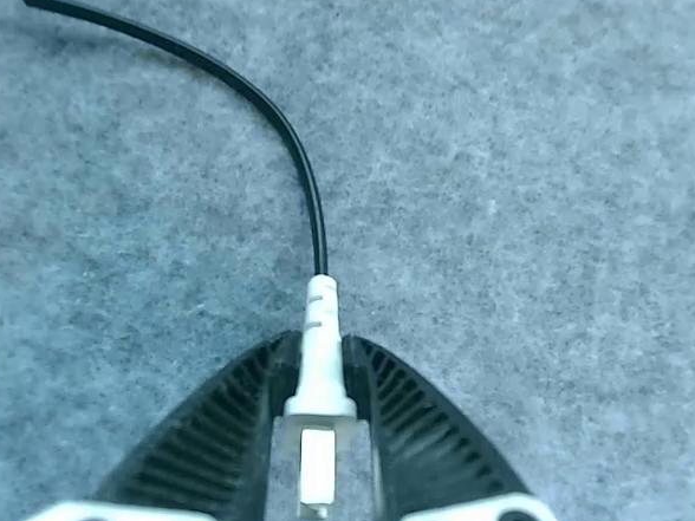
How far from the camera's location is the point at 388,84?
0.512ft

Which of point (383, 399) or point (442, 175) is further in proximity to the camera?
point (442, 175)

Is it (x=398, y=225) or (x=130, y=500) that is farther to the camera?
(x=398, y=225)

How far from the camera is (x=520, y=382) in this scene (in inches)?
5.68

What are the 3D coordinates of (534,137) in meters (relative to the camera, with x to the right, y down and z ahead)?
(0.055, -0.036, 0.156)

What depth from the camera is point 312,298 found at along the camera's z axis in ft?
0.434

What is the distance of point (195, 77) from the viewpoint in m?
0.153

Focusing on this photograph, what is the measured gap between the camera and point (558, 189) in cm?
15.4

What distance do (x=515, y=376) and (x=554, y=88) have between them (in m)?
0.087

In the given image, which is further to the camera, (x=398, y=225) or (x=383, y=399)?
(x=398, y=225)

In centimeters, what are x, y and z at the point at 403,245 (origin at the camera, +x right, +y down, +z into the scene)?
(1.6, -0.4, 14.8)

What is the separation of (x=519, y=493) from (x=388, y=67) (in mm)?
121

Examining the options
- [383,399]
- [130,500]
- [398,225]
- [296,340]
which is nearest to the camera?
[130,500]

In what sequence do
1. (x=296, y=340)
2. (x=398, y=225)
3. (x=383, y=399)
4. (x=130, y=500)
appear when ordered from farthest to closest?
(x=398, y=225) → (x=296, y=340) → (x=383, y=399) → (x=130, y=500)

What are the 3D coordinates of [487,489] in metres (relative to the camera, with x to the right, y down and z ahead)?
(0.021, 0.035, 0.081)

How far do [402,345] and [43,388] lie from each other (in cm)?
9.2

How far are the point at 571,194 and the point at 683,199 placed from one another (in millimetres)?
35

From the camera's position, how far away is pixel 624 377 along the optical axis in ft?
0.482

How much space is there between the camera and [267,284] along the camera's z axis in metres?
0.143

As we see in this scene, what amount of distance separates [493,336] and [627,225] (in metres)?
0.052

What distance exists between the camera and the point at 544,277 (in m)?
0.149

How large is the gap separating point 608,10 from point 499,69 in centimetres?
4.3

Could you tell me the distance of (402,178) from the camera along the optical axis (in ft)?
0.494
